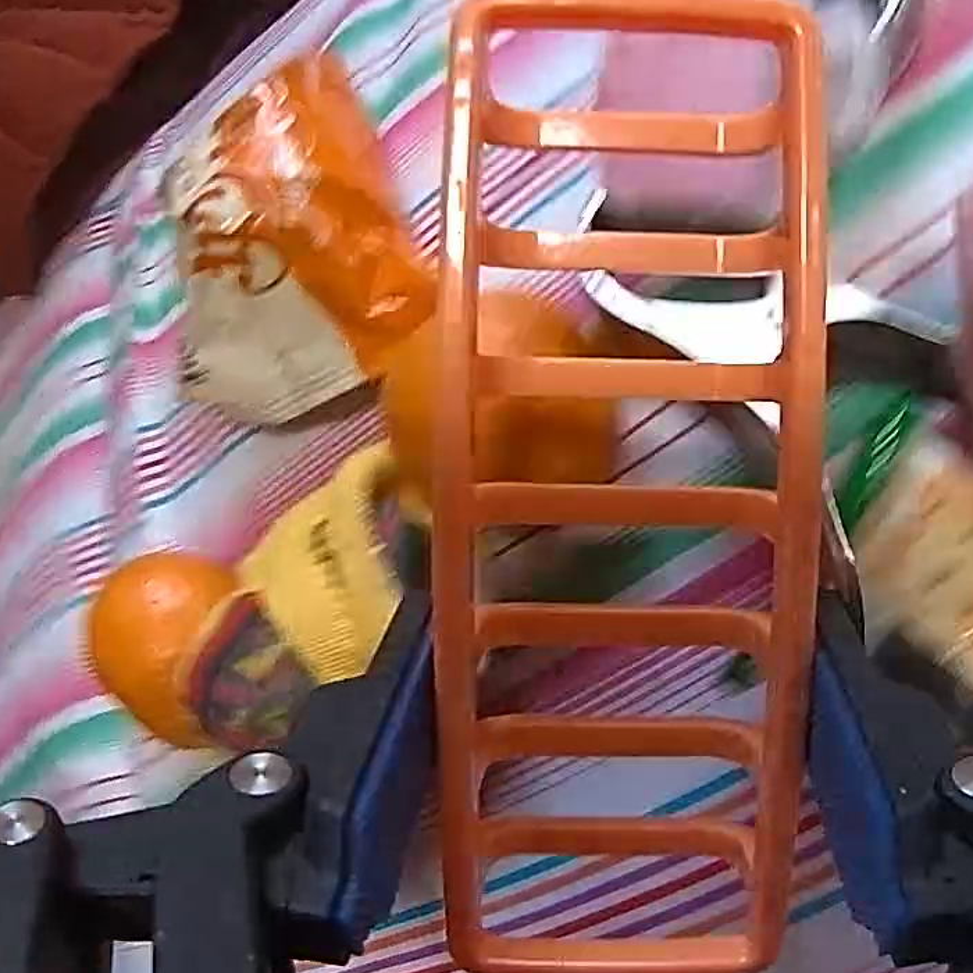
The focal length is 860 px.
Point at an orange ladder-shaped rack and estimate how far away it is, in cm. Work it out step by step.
Pixel: (779, 637)
Opposite edges: (434, 479), (822, 488)
Apparent size = sqrt((822 - 434)**2 + (488 - 479)**2) = 388 px
Physical size ~ 4.6 cm
Depth = focal length * physical size / apparent size = 860 * 4.6 / 388 = 10.2 cm
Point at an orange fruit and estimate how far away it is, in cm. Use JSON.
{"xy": [153, 605], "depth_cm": 18.0}
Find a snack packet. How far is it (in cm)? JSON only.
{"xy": [300, 267], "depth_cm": 20.1}
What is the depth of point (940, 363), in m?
0.152
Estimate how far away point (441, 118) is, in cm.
25.4
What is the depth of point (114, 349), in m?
0.308
